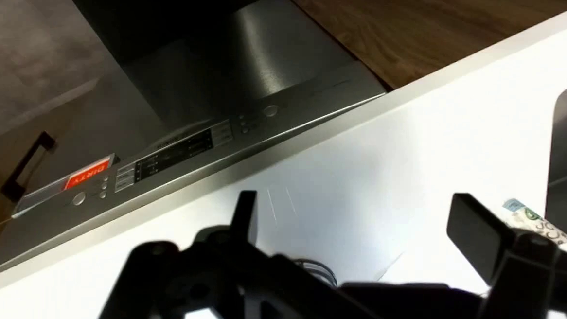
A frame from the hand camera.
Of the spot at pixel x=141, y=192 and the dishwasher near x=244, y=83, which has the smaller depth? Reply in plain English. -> I'd say the spot at pixel x=141, y=192.
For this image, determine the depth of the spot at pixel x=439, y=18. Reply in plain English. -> The depth is 564 mm.
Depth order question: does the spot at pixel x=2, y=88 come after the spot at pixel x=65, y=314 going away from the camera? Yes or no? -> Yes.
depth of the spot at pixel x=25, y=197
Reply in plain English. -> That's 589 mm.
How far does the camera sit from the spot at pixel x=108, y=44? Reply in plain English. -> About 1059 mm.
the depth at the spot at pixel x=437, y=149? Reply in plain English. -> Looks like 427 mm.
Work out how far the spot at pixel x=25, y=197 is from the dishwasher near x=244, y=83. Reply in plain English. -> Somewhere around 409 mm.
